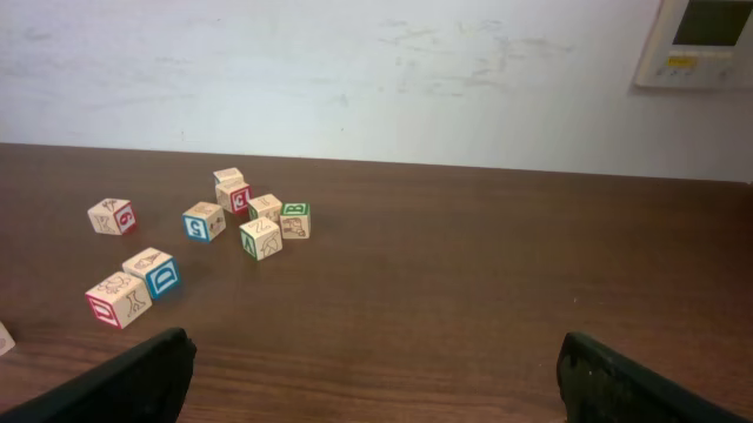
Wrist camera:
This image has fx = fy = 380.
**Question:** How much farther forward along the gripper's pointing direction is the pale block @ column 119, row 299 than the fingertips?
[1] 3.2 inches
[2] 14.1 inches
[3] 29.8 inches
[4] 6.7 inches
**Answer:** [4]

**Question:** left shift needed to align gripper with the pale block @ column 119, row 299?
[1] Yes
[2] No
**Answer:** [1]

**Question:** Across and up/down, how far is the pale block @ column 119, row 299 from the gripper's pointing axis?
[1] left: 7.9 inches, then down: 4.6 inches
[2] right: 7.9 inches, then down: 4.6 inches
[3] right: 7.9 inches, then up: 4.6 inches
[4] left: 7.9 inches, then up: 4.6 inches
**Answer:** [1]

